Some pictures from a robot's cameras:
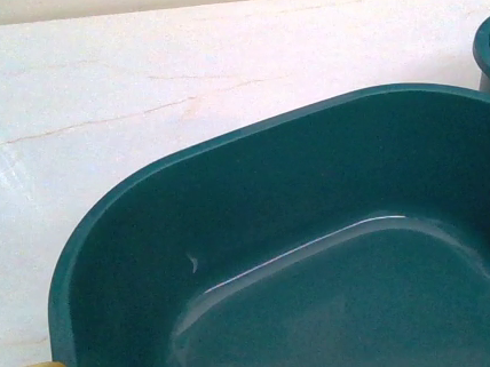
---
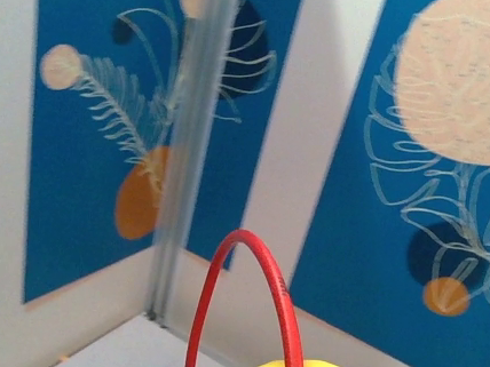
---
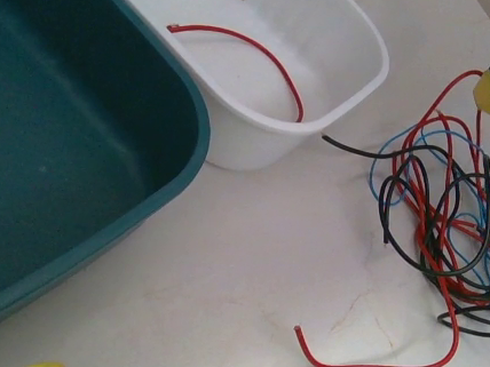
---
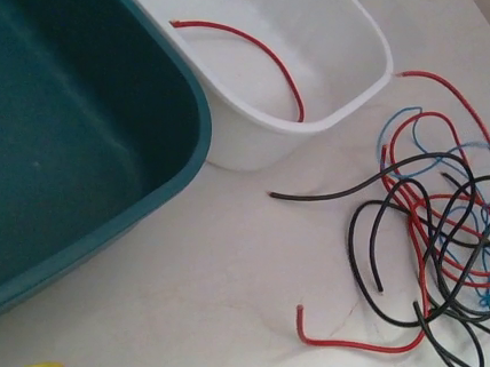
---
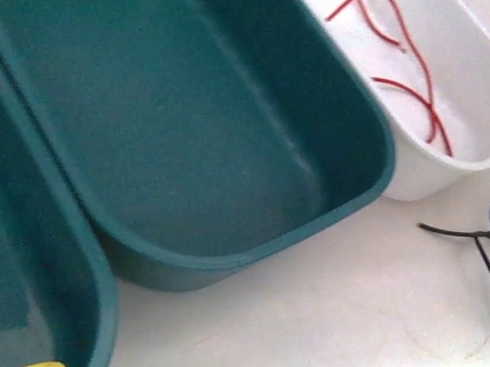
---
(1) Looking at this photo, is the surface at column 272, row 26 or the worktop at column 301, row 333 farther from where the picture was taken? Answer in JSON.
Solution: {"answer": "surface at column 272, row 26"}
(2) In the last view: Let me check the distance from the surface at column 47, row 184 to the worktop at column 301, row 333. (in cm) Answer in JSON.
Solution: {"answer_cm": 14.3}
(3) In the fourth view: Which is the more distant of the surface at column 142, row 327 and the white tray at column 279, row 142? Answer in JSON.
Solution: {"answer": "white tray at column 279, row 142"}
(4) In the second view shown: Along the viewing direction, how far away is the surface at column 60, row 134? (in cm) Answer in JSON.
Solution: {"answer_cm": 55.5}
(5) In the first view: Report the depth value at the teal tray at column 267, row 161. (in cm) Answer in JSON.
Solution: {"answer_cm": 16.7}
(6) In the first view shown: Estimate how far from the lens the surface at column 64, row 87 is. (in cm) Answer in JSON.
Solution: {"answer_cm": 34.0}
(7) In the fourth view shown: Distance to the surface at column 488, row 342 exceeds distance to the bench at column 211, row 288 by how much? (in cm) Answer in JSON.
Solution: {"answer_cm": 6.8}
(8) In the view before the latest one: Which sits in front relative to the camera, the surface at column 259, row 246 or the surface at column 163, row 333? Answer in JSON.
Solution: {"answer": "surface at column 163, row 333"}
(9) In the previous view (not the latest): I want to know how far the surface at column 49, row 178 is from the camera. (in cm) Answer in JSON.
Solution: {"answer_cm": 22.4}
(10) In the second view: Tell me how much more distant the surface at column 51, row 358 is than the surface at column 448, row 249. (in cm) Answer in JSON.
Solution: {"answer_cm": 9.0}
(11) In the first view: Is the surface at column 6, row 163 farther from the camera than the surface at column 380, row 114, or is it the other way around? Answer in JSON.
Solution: {"answer": "surface at column 6, row 163"}
